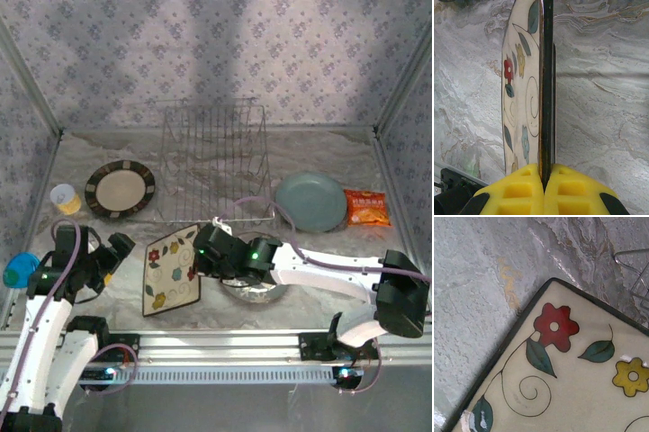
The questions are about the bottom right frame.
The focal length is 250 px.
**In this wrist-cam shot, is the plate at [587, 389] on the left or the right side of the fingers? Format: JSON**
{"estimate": "right"}

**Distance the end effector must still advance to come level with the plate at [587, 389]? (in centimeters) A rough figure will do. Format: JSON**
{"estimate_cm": 10}

